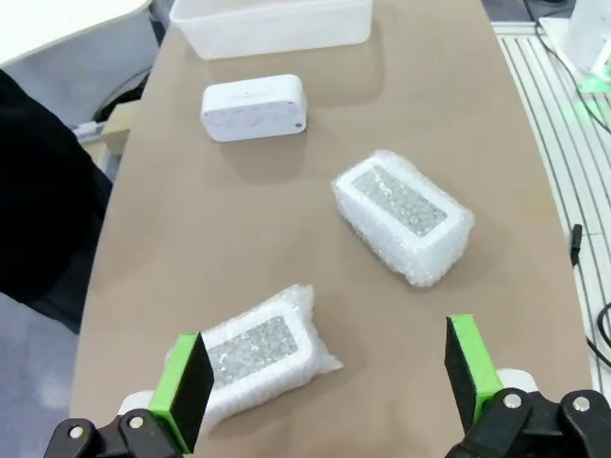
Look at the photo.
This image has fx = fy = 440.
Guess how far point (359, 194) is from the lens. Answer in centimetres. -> Roughly 45.8 cm from the viewpoint.
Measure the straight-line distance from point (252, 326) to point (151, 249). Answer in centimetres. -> Just about 20.4 cm.
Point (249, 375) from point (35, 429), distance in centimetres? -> Just about 157.0 cm.
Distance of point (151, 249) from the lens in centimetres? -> Around 53.9 cm.
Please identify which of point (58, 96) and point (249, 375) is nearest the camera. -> Point (249, 375) is nearer.
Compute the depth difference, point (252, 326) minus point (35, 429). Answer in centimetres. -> Depth difference is -96.0 cm.
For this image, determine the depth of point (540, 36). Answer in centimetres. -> Somewhere near 78.7 cm.
